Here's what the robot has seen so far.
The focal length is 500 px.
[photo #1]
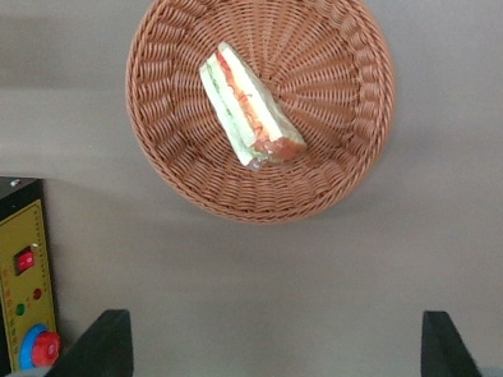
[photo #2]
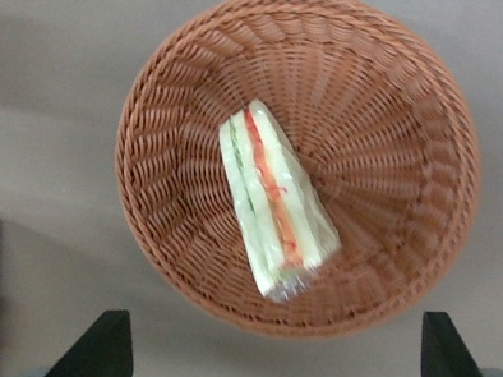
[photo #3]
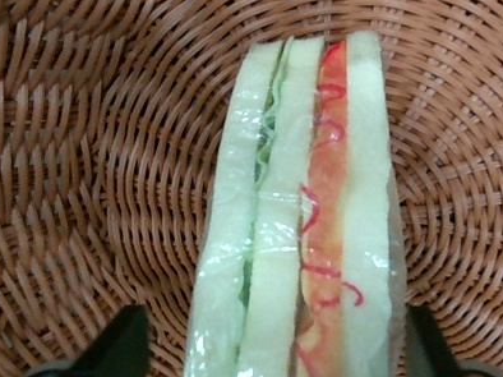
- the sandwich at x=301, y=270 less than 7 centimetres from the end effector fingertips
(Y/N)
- Y.
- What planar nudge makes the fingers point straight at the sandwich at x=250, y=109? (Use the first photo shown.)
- Left: 5.3 centimetres, up: 4.7 centimetres.
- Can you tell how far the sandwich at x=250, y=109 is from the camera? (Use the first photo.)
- Roughly 49.8 centimetres.
